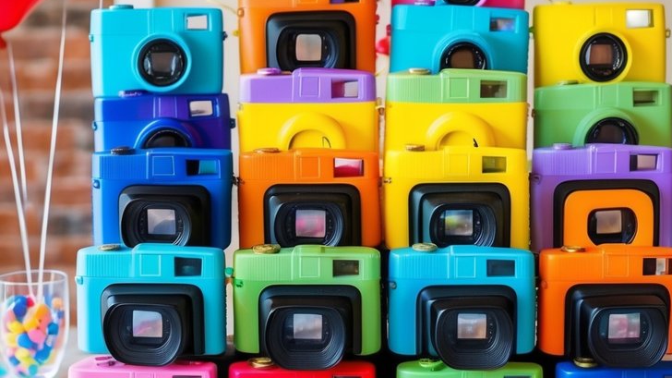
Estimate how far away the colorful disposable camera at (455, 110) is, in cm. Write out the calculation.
Edges: (384, 110), (527, 108)
True size: about 18.0 cm
Size in pixels = sqrt((527 - 384)^2 + (110 - 108)^2) = 143 px
Focal length: about 1130 px
Distance from the camera = focal length * true size / size in pixels = 1130 * 18.0 / 143 = 142.2 cm
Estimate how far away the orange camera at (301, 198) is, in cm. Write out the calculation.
Edges: (237, 198), (381, 198)
True size: about 17.4 cm
Size in pixels = 381 - 237 = 144 px
Distance from the camera = focal length * true size / size in pixels = 1130 * 17.4 / 144 = 136.5 cm
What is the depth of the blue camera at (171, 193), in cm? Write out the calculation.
Edges: (91, 197), (232, 197)
True size: about 17.2 cm
Size in pixels = 232 - 91 = 141 px
Distance from the camera = focal length * true size / size in pixels = 1130 * 17.2 / 141 = 137.8 cm
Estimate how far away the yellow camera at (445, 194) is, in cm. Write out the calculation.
Edges: (382, 197), (529, 197)
True size: about 17.6 cm
Size in pixels = 529 - 382 = 147 px
Distance from the camera = focal length * true size / size in pixels = 1130 * 17.6 / 147 = 135.3 cm
